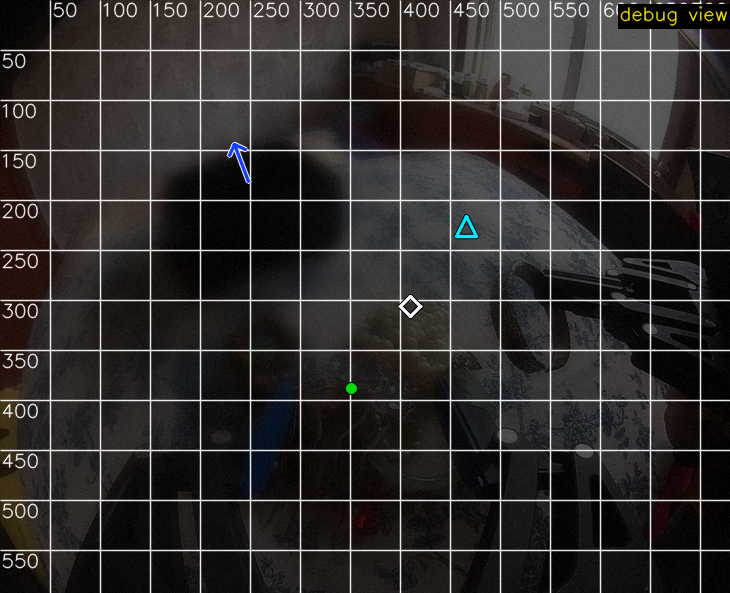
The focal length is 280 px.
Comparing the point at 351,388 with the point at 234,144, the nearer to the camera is the point at 351,388.
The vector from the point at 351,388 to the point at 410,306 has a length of 77 millimeters.
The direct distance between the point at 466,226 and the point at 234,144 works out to 2029 millimeters.
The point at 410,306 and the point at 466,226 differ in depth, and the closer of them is the point at 410,306.
